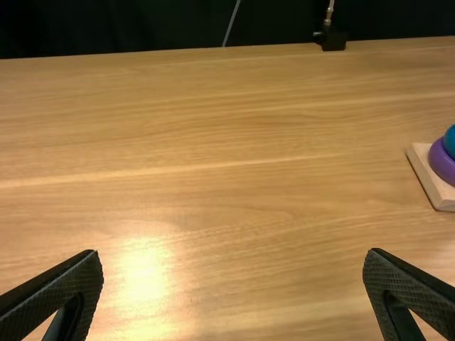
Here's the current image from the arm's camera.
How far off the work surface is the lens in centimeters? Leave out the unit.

21.2

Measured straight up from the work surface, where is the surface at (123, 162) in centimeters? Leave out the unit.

0.0

